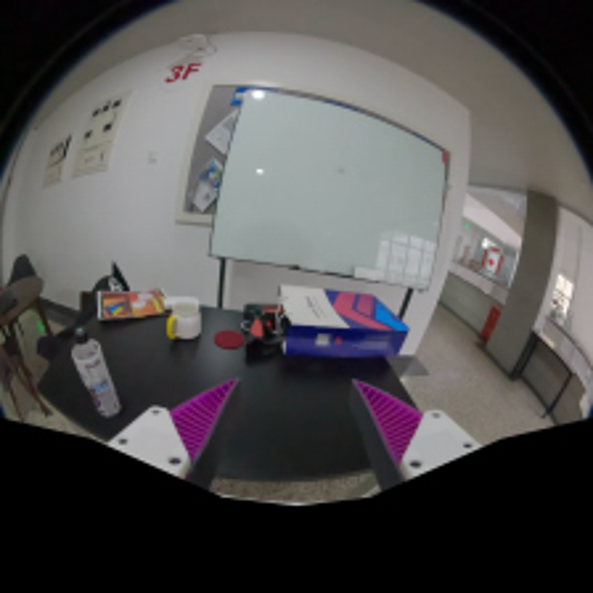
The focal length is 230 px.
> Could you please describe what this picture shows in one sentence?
A wide-angle view shows two gripper fingers with purple ridged pads in front of a black table holding a bottle, a mug, a box and other items, with a whiteboard standing behind it.
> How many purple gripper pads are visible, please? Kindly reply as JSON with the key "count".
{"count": 2}
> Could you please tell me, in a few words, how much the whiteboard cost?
The photo can't show its price.
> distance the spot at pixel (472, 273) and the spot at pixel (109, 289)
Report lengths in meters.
5.06 m.
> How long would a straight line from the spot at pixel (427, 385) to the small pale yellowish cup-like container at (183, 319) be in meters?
2.09 m.
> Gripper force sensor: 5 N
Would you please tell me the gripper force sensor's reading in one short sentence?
The gripper force sensor reads 5 N.
